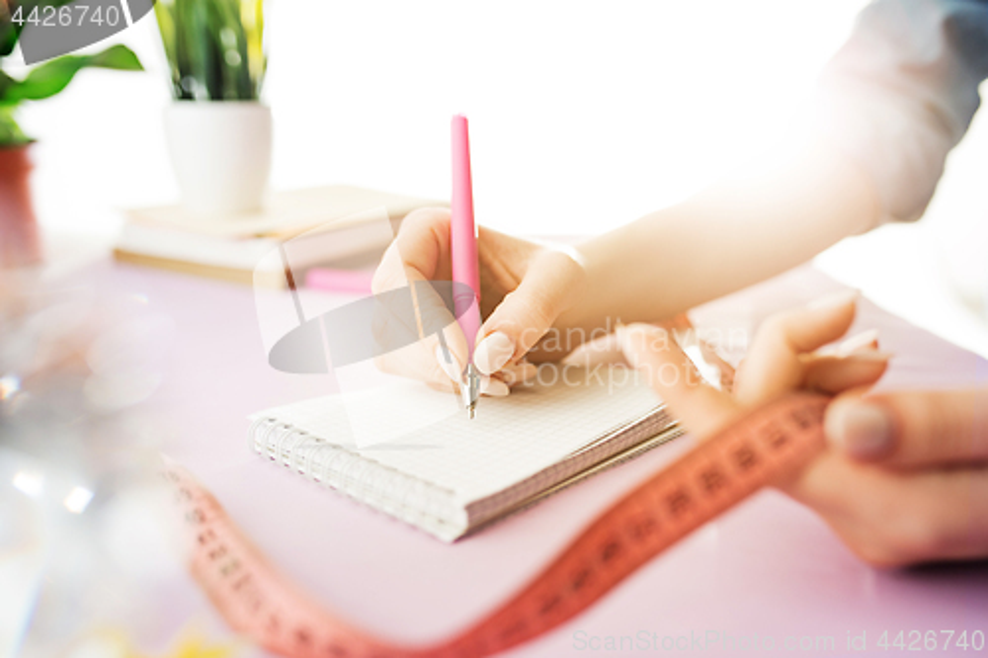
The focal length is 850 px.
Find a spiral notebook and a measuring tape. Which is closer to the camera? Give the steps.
Spiral notebook: at (467, 449), depth ≈ 37.5 cm
Measuring tape: at (546, 589), depth ≈ 28.1 cm
Depths: 28.1 < 37.5
Closer: measuring tape
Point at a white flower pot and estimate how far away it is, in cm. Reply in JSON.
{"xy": [220, 155], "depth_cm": 75.4}
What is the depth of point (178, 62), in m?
0.748
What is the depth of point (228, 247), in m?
0.730
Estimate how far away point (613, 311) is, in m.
0.567
